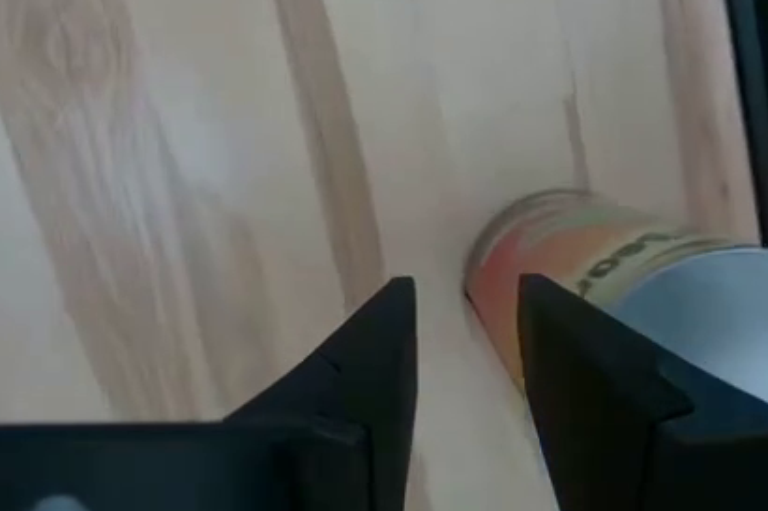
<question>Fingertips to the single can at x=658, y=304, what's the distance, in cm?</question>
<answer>Around 3.5 centimetres, I'd say.</answer>
